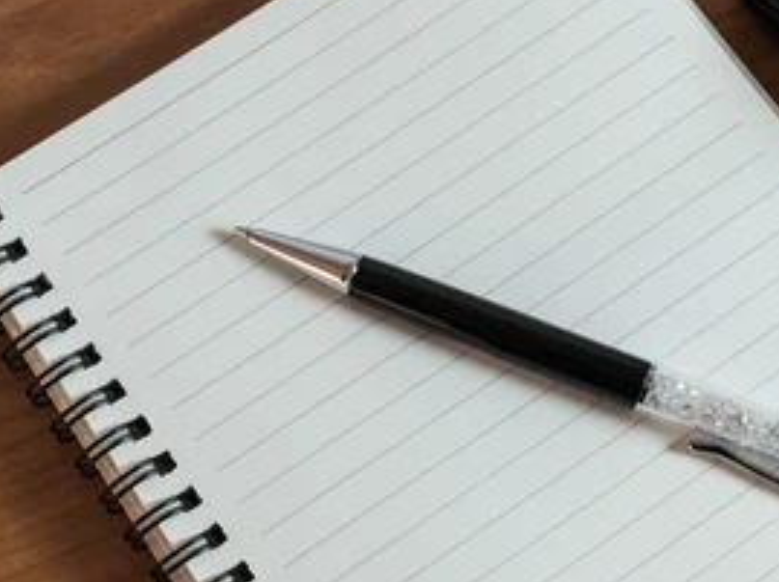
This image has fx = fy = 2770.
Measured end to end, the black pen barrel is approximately 6 cm.
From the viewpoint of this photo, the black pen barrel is 50 cm away.
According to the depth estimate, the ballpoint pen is 49 cm from the camera.
